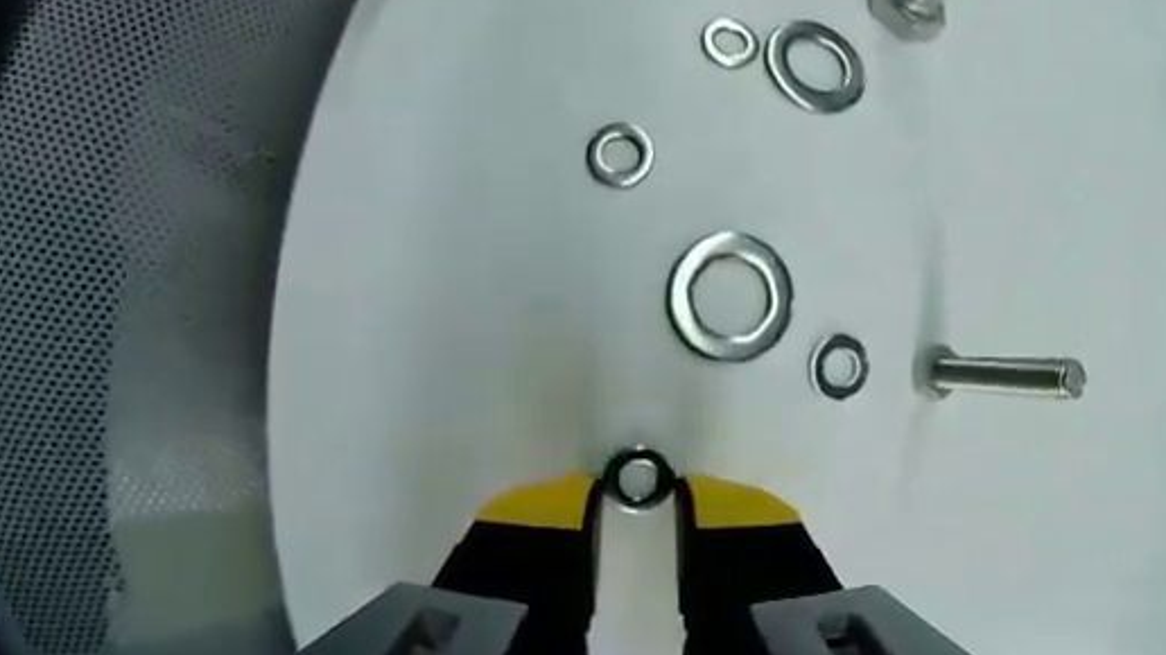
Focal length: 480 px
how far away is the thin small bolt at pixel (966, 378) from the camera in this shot Approximately 10.4 cm.
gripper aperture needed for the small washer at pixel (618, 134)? Approximately 2.0 cm.
